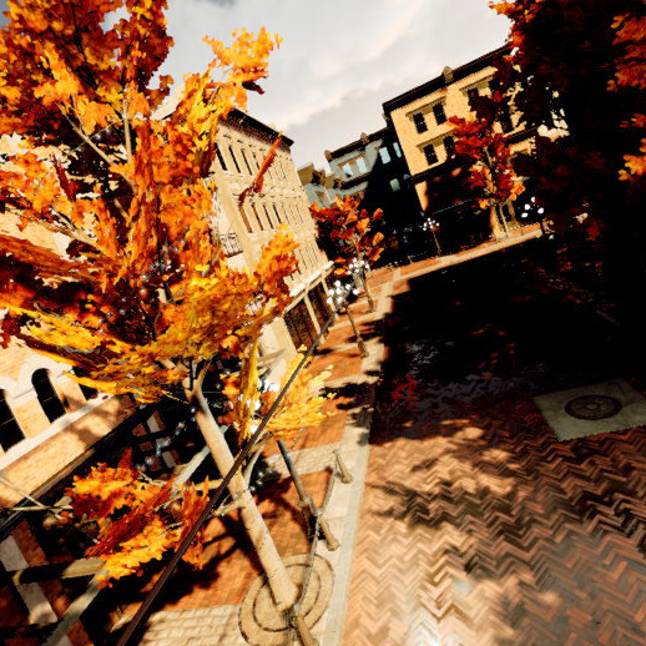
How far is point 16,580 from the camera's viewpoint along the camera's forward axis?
573 centimetres

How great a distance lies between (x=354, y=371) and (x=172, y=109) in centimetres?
1378

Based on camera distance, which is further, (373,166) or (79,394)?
(373,166)

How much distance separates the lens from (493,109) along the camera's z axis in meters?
12.8

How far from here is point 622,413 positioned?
9.10 metres

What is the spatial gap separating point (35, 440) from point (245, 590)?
4969 millimetres

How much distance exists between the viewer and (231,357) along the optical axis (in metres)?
15.6

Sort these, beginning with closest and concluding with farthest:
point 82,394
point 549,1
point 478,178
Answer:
1. point 82,394
2. point 549,1
3. point 478,178

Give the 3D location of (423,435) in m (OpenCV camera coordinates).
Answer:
(2.68, 3.01, 11.05)

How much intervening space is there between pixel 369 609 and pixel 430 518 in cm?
211

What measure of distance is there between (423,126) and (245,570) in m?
38.0

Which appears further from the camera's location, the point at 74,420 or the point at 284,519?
the point at 284,519

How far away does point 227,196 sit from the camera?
16910mm

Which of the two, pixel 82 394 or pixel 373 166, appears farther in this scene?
pixel 373 166

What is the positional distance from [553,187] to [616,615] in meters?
9.75

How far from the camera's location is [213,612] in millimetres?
7737

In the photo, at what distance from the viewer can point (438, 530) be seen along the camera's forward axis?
7.90m

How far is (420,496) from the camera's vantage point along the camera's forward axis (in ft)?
29.2

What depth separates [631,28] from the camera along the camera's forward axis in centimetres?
545

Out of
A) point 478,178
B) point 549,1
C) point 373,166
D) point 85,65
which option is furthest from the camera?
point 373,166

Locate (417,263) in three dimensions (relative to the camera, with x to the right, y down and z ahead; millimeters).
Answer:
(9084, -5835, 38937)

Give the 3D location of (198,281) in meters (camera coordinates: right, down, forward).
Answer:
(-1.29, -0.44, 4.06)

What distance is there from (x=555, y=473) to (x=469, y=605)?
3257 mm
